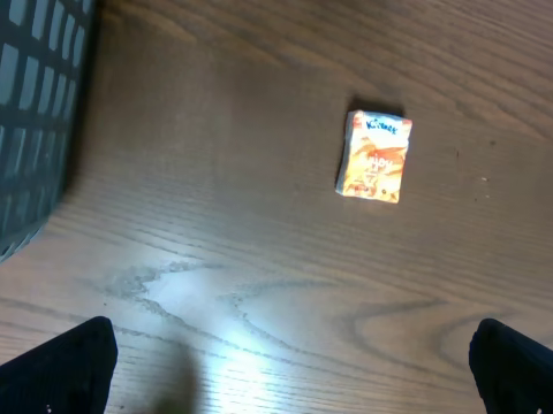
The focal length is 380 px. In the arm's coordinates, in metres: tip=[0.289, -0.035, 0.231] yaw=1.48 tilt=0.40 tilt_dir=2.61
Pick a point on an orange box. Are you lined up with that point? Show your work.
Orange box: pixel (377, 155)
Spot straight below the gripper: (240, 219)
Offset right in the image ≈ 0.111 m
Offset up in the image ≈ 0.057 m
Image right, in the arm's axes = (cos(yaw), sin(yaw)) = (cos(1.48), sin(1.48)) = (0.091, 0.996)
Image up, in the arm's axes = (-sin(yaw), cos(yaw)) = (-0.996, 0.091)
Move = offset right * image right + offset up * image up = 0.111 * (0.091, 0.996) + 0.057 * (-0.996, 0.091) = (-0.047, 0.116) m
New position = tip + move = (0.289, -0.035) + (-0.047, 0.116) = (0.242, 0.081) m
Distance to move = sqrt((-0.047)^2 + 0.116^2) = 0.125 m
Lined up (within 0.02 m)? 0.125 >= 0.02, so no
